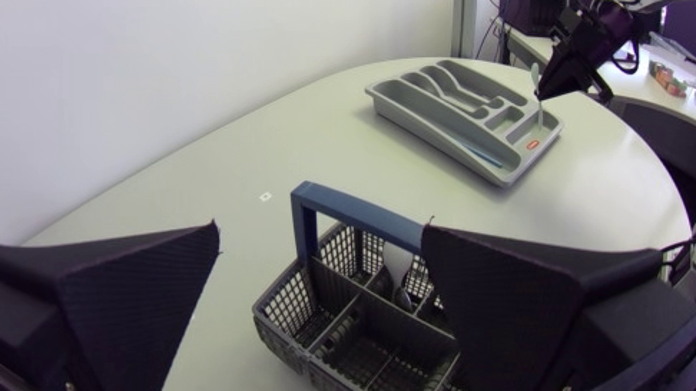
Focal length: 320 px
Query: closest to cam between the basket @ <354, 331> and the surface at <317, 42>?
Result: basket @ <354, 331>
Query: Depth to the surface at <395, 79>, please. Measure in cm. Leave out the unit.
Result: 67.6
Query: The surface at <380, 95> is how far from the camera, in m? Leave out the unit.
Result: 0.623
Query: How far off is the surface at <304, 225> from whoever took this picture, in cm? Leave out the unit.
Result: 24.8
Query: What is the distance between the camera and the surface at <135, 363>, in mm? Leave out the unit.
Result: 54
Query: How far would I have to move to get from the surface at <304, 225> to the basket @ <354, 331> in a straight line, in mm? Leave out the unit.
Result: 121
